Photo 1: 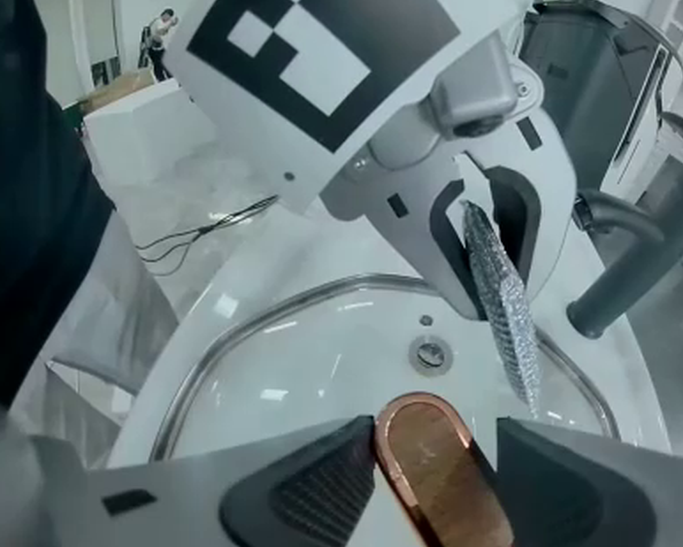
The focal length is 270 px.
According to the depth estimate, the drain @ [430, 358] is 180 millimetres from the camera.
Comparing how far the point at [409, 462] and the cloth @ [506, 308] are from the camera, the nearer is the point at [409, 462].
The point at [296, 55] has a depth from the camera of 79 millimetres.
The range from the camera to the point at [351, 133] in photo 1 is 94 millimetres.
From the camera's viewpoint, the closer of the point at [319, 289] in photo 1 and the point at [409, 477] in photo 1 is the point at [409, 477] in photo 1.
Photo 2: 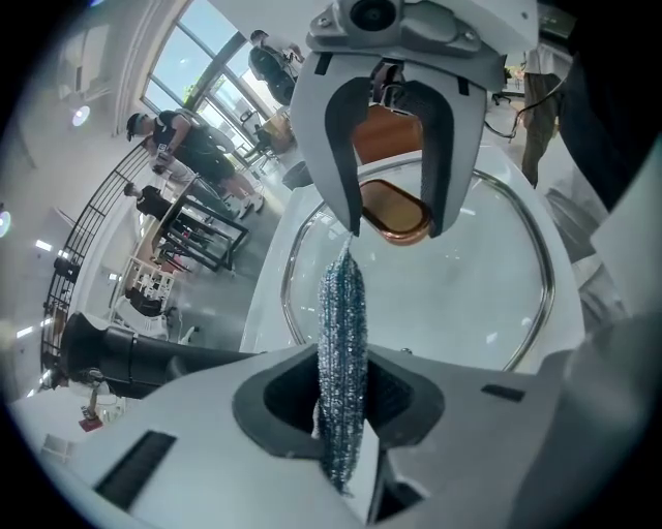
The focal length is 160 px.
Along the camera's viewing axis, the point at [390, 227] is 95 millimetres out.
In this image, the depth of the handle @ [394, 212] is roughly 98 millimetres.
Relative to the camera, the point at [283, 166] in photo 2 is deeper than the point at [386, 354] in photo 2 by 2158 millimetres.
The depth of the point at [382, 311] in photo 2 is 145 millimetres.
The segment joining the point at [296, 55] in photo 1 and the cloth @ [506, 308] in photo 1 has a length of 129 millimetres.
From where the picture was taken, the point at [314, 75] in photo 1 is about 82 millimetres away.
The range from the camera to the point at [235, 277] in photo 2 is 1380 millimetres.
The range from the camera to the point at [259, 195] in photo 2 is 2013 millimetres.
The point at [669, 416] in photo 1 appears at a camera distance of 394 millimetres.
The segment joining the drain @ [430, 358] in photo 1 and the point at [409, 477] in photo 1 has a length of 116 millimetres.
